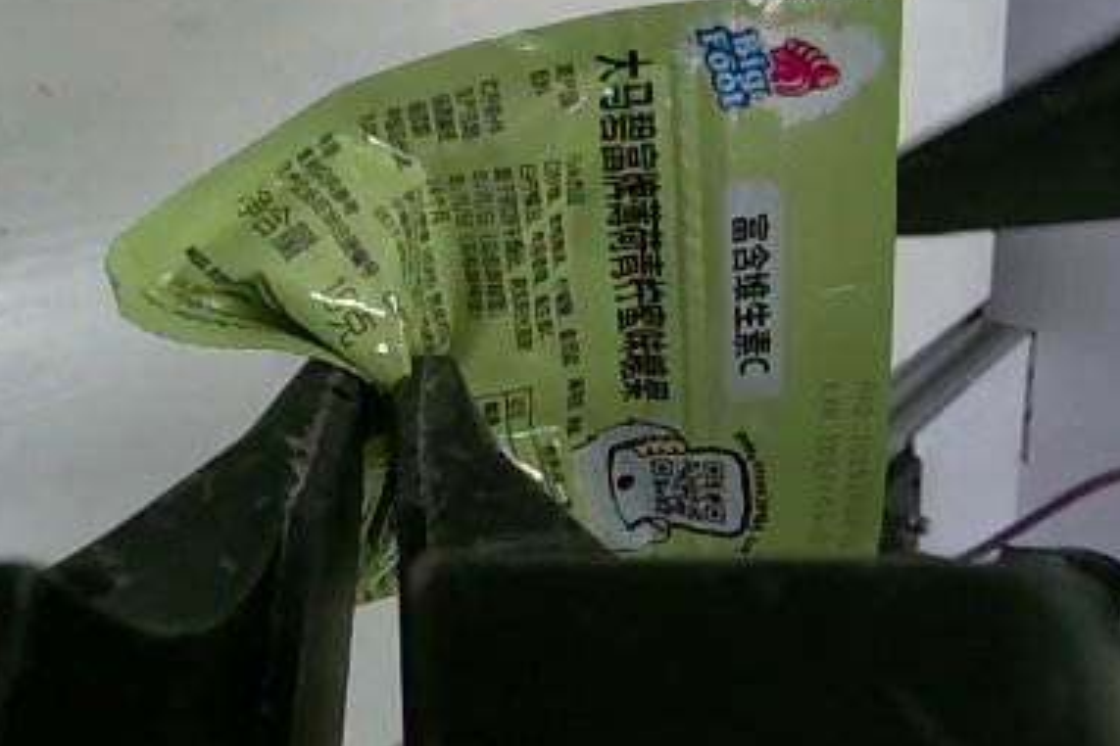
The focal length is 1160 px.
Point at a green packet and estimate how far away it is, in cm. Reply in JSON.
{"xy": [621, 209], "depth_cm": 14.8}
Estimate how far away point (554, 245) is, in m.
0.148
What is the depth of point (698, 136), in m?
0.144
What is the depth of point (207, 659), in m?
0.047
